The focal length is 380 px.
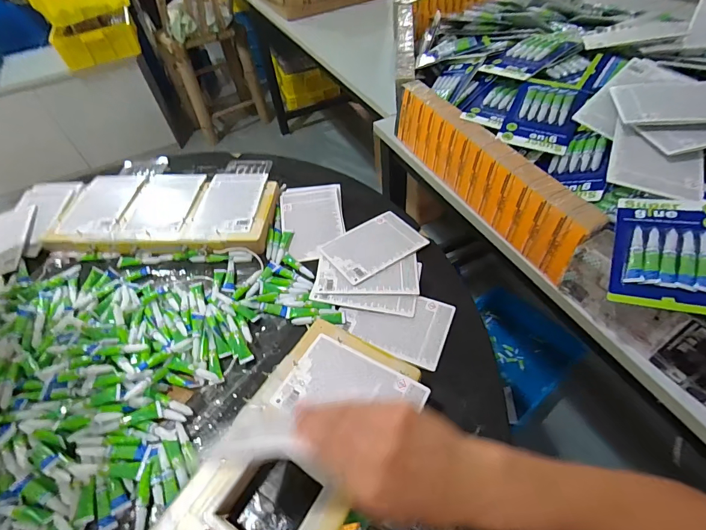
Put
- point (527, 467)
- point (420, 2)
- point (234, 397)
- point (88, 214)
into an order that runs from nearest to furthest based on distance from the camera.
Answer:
point (527, 467), point (234, 397), point (88, 214), point (420, 2)

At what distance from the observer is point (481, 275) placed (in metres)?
1.461

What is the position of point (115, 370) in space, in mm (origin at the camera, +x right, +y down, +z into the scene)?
(-328, 146, 523)

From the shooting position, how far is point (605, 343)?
1.745 feet

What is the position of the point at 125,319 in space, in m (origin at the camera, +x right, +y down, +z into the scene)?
(-0.345, 0.082, 0.572)

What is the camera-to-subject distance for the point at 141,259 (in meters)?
0.699

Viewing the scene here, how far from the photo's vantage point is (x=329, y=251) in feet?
2.215

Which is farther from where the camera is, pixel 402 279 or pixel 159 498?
pixel 402 279

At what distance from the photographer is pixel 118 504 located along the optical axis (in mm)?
441

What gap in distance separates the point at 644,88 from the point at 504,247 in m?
0.317

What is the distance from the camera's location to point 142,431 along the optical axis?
482 mm

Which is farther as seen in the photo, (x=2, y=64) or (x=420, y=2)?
(x=2, y=64)

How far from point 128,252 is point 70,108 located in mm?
1928

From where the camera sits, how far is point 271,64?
7.624 ft

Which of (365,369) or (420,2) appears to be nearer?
(365,369)

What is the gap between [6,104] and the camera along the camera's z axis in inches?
75.85

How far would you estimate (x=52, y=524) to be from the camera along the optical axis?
42.3 centimetres

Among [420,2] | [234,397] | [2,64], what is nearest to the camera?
[234,397]

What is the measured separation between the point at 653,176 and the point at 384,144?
571mm

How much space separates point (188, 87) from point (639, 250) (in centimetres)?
237.8

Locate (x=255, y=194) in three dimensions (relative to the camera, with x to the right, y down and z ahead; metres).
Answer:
(-0.193, -0.138, 0.745)

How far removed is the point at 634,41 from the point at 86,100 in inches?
95.10

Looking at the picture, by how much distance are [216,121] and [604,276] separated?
2.563 m
